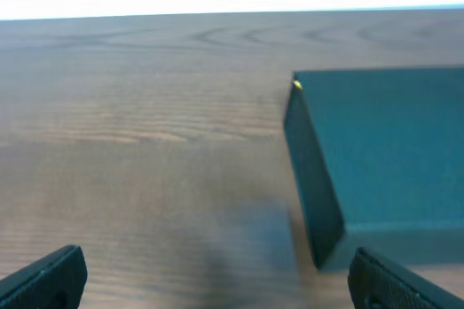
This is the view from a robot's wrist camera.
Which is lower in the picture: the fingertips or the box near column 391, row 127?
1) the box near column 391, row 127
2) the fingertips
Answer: 2
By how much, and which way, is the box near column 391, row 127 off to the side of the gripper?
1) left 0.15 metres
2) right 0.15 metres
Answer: 2
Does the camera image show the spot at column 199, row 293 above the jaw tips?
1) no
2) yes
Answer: 1
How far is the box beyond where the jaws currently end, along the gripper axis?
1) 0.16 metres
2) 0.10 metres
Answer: 1
